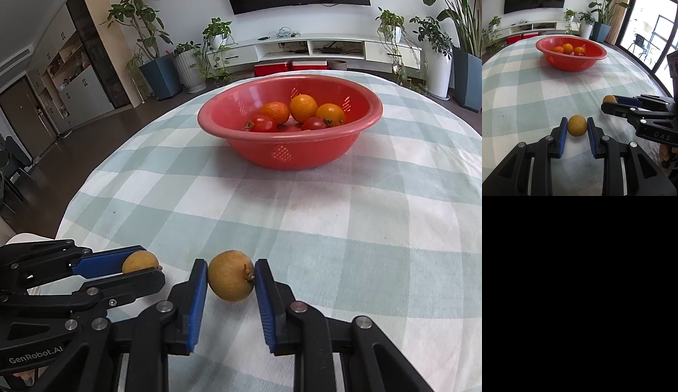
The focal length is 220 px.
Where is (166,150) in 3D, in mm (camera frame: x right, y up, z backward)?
(-108, 67, -304)

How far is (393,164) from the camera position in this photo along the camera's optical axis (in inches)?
7.28

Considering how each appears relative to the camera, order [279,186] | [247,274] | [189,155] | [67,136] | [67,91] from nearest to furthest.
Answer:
[247,274]
[279,186]
[189,155]
[67,91]
[67,136]

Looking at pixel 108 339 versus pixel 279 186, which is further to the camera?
pixel 279 186

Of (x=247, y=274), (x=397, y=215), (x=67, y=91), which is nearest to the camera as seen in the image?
(x=247, y=274)

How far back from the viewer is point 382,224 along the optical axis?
145mm

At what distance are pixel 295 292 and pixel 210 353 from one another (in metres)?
0.067

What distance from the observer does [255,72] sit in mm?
2011

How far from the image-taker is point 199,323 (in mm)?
80

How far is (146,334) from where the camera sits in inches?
2.31

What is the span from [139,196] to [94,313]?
180mm

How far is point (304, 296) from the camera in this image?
12.5 cm

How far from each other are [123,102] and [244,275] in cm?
349.4

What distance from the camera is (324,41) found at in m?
1.591

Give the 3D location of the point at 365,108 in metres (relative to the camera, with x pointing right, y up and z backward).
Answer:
(0.130, 0.094, -0.191)

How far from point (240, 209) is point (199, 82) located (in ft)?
7.825

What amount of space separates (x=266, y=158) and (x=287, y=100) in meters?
0.149

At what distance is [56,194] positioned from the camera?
164.8cm

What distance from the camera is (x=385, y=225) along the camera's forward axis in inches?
5.66

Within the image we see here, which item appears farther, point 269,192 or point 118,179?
point 118,179

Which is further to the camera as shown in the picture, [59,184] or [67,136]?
[67,136]

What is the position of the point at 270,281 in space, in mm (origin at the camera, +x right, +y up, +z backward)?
(14, -40, -97)

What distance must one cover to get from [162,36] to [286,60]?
4.497 feet
